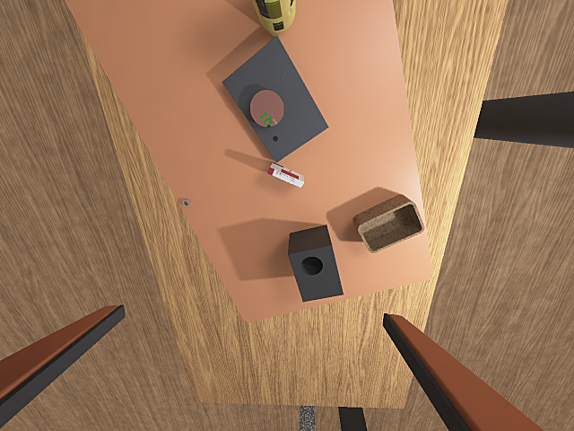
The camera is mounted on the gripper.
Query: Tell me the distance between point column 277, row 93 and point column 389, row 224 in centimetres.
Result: 30.1 centimetres
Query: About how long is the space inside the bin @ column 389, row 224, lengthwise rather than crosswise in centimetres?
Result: 9.3 centimetres
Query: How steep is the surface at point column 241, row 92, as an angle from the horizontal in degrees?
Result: 0 deg
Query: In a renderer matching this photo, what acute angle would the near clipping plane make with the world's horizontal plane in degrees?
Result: 23 deg
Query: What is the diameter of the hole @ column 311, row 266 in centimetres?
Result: 3.7 centimetres
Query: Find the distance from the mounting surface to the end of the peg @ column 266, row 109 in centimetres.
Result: 1.2 centimetres
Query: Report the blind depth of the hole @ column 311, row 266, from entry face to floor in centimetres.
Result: 2.9 centimetres
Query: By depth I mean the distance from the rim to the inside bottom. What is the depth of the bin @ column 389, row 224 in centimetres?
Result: 3.7 centimetres
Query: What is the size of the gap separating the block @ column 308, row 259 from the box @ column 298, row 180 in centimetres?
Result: 9.6 centimetres
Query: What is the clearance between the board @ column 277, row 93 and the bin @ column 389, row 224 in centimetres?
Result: 16.4 centimetres
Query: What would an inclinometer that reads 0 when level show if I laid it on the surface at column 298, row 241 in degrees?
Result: 90 deg
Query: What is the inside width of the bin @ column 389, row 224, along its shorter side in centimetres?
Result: 5.7 centimetres
